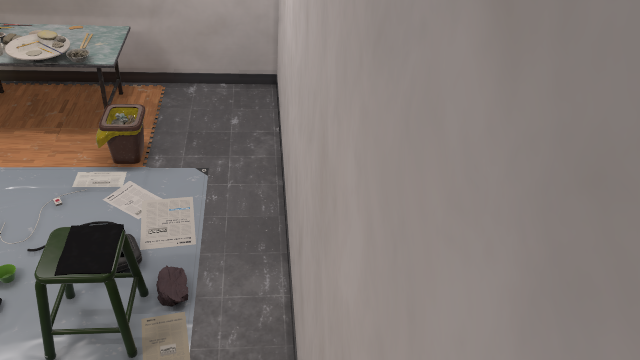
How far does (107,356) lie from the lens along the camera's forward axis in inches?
98.92

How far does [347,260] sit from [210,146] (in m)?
2.87

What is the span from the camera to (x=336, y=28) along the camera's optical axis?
1236mm

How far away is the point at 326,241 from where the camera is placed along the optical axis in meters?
1.43

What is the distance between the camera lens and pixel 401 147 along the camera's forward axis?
0.69 m

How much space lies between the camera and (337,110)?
4.025ft

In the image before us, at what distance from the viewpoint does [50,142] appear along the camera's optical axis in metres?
3.74

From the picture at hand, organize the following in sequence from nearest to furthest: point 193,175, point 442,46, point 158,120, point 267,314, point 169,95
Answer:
point 442,46 → point 267,314 → point 193,175 → point 158,120 → point 169,95

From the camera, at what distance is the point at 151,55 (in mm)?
4339

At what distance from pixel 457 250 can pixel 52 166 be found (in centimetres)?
352.3

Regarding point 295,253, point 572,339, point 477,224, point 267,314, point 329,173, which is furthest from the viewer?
point 267,314

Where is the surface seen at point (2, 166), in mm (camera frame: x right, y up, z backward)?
(-1943, 83, -3510)

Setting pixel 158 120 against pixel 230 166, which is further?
pixel 158 120

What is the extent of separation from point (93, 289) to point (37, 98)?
2001 millimetres

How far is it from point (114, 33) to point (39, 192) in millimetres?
1240

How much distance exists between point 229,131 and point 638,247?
12.562 ft

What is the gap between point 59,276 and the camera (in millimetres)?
2244

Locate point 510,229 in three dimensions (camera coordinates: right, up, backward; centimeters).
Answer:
(13.2, -3.4, -39.7)

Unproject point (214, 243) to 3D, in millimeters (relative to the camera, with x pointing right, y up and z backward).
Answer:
(-572, -344, -3111)

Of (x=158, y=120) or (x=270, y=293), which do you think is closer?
(x=270, y=293)

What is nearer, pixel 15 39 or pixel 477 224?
pixel 477 224

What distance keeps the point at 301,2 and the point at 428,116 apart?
1693 millimetres

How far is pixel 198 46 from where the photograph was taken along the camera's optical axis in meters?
4.33
